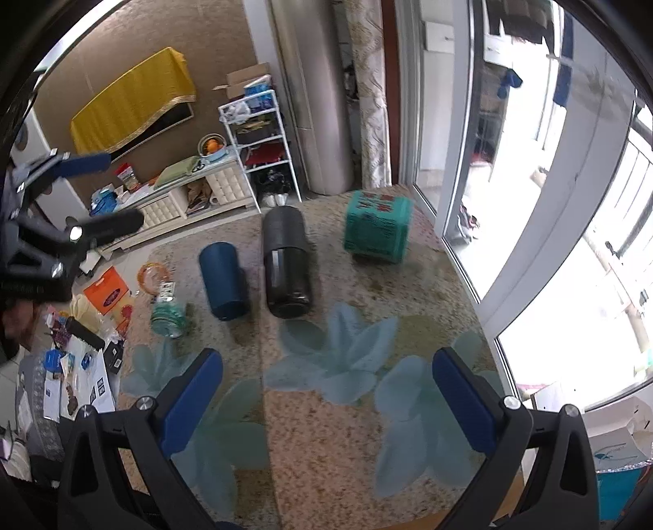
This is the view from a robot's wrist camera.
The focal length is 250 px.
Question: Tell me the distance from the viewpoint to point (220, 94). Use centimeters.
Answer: About 124.1 centimeters from the camera.

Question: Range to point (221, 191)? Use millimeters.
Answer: 1581 millimeters from the camera.

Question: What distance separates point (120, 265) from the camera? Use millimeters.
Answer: Maybe 1665 millimeters.

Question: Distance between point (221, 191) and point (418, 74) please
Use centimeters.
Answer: That's roughly 148.2 centimeters.

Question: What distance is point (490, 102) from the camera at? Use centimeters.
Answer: 117.5 centimeters.

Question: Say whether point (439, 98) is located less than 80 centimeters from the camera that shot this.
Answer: no

